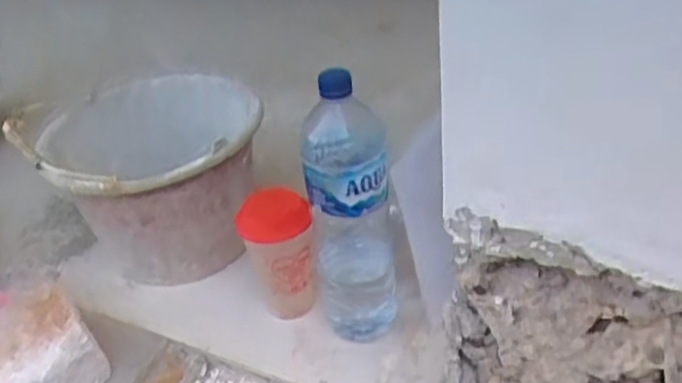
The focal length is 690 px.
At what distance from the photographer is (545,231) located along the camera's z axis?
485mm

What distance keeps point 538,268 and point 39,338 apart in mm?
511

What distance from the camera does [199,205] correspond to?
77.4cm

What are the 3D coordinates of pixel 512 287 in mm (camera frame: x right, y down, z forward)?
(134, 76, 539)

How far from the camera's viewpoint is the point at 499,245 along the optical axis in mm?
508

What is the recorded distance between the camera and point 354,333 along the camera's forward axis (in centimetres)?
76.0

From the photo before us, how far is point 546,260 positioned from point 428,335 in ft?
0.96

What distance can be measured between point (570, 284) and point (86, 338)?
1.595 feet

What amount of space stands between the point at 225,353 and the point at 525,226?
0.46 metres

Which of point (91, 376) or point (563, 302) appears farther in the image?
point (91, 376)

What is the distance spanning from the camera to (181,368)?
30.25 inches

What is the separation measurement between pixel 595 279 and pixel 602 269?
18 millimetres

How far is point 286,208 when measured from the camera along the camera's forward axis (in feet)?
2.41

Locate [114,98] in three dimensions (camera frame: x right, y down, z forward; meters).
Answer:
(-0.307, -0.127, 0.932)

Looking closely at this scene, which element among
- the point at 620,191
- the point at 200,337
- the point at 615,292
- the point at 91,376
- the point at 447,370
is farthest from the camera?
the point at 200,337

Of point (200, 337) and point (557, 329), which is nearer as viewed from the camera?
point (557, 329)

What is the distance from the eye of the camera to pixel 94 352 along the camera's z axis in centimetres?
71.2

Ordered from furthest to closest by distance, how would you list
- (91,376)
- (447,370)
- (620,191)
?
(91,376) > (447,370) > (620,191)

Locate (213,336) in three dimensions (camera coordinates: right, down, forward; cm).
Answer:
(-15.4, 17.5, 83.3)

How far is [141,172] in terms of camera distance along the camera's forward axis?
0.99m

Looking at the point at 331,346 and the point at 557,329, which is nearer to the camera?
the point at 557,329

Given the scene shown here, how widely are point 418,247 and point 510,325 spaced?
0.614 ft

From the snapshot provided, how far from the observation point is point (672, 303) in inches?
18.89
